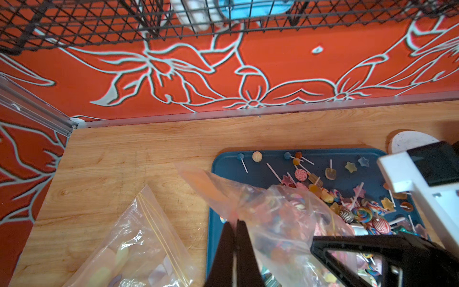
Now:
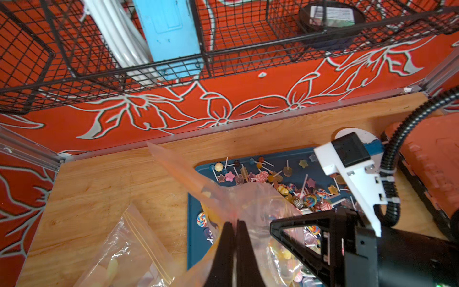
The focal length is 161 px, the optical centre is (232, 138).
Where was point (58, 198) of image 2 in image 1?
[68, 167]
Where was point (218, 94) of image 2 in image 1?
[256, 69]
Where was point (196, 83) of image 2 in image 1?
[235, 52]
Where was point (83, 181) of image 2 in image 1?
[95, 152]
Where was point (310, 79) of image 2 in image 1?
[374, 63]
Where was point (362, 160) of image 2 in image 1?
moved
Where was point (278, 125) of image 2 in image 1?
[320, 116]
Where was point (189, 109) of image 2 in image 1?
[218, 84]
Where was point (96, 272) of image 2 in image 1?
[104, 255]
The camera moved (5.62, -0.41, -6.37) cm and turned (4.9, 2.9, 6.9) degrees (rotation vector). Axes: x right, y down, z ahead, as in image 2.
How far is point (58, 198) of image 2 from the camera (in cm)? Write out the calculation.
Same point in image 1: (68, 167)
Lens distortion: small
Without the rotation = (68, 167) rotated by (-4.9, -2.9, -6.9) degrees = (52, 205)
Disparity in y = 205 - 198 = 7 px, too small to triangulate
Depth ≈ 40.7 cm
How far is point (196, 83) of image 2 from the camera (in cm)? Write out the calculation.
Same point in image 1: (235, 52)
Lens distortion: small, but non-square pixels can throw off triangulation
Depth ≈ 37.9 cm
